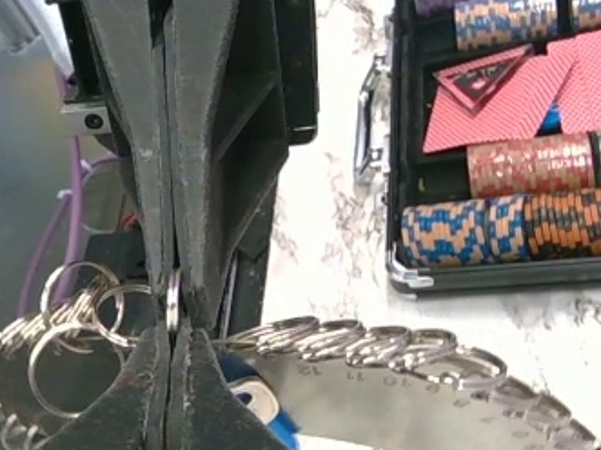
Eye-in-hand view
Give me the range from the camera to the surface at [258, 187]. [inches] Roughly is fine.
About 8 inches
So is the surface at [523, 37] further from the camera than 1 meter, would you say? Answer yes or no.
No
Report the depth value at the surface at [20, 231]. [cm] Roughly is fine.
About 60 centimeters
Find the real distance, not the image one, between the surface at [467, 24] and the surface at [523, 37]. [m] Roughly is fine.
About 0.04 meters
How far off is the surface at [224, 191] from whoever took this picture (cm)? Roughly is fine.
About 18 centimeters
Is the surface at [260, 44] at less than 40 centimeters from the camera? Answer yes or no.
Yes
